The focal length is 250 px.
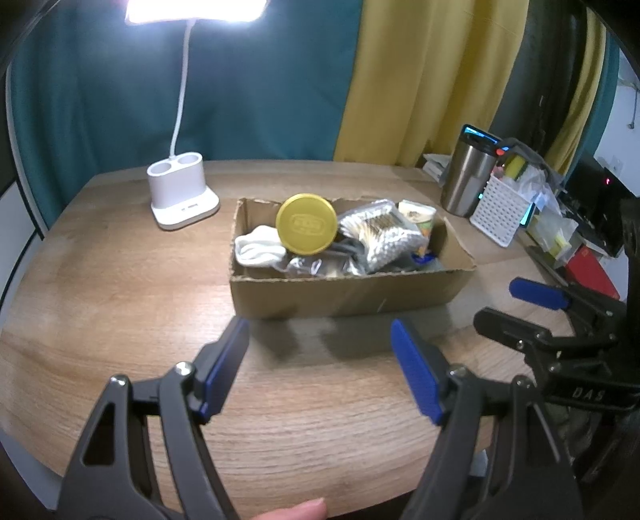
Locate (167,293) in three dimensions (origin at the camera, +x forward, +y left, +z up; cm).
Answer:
(23.3, 16.8, -3.8)

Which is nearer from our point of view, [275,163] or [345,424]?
[345,424]

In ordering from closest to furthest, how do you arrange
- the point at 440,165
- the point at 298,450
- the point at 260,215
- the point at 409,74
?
the point at 298,450
the point at 260,215
the point at 409,74
the point at 440,165

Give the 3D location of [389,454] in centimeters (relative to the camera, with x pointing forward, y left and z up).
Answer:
(15.4, -6.1, -16.8)

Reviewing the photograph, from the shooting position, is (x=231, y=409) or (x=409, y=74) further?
(x=409, y=74)

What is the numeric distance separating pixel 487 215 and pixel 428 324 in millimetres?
291

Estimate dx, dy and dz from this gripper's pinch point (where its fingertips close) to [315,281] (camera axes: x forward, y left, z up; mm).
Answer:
(61, 2, 18)

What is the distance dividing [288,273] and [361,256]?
2.90 inches

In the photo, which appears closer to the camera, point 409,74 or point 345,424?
point 345,424

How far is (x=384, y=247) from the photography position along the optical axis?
239 mm

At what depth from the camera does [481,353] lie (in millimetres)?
231

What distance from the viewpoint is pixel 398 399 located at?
0.19 meters

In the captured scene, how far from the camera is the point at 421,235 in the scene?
242 millimetres

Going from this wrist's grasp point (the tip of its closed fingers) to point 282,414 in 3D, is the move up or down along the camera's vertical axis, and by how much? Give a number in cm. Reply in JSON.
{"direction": "down", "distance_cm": 9.4}

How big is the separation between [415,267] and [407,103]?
397mm

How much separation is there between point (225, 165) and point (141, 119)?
226mm

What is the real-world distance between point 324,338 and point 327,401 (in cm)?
6.3

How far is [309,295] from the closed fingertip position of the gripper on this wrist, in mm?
77

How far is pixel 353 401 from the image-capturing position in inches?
7.46

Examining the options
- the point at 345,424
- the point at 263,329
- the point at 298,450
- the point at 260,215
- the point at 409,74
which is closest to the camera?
the point at 298,450

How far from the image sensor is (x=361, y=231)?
10.33 inches

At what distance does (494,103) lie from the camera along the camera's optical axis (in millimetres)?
420

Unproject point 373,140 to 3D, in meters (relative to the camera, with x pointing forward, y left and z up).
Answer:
(0.508, -0.125, 0.274)

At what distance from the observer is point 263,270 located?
8.92 inches

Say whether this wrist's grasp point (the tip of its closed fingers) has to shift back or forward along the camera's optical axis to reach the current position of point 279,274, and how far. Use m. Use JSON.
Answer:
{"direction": "forward", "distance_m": 0.091}

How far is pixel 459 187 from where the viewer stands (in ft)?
1.33

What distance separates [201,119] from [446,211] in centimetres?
53.3
